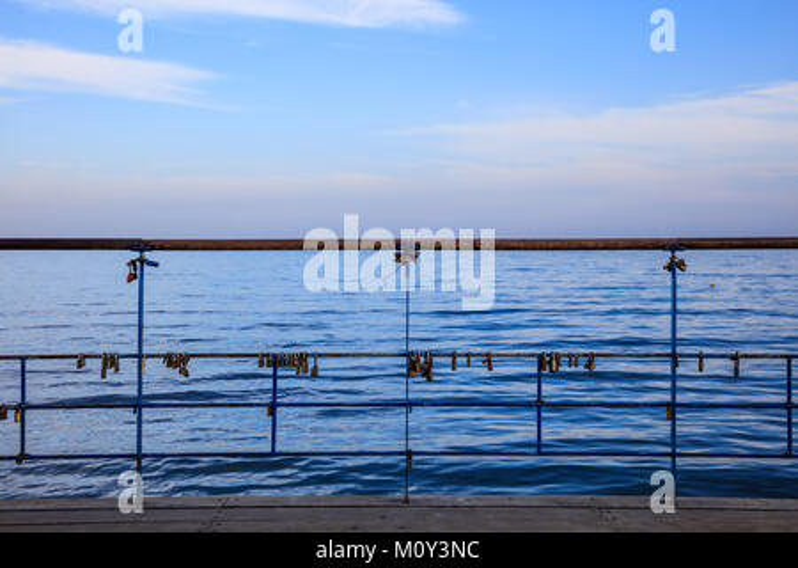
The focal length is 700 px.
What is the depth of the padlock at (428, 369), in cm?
547.5
